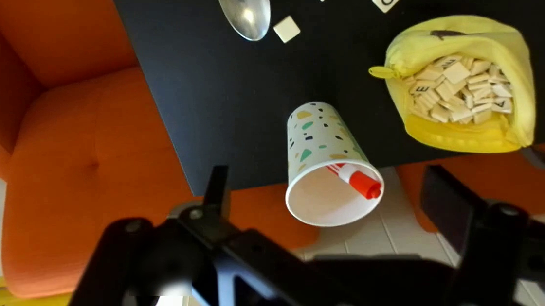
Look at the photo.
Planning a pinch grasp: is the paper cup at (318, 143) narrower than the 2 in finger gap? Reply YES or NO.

NO

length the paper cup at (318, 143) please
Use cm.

11.8

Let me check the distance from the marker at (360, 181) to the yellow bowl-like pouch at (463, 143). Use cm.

14.9

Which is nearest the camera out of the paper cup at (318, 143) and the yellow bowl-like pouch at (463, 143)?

paper cup

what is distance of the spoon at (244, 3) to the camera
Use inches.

12.0

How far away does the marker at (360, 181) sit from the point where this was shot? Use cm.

30.9

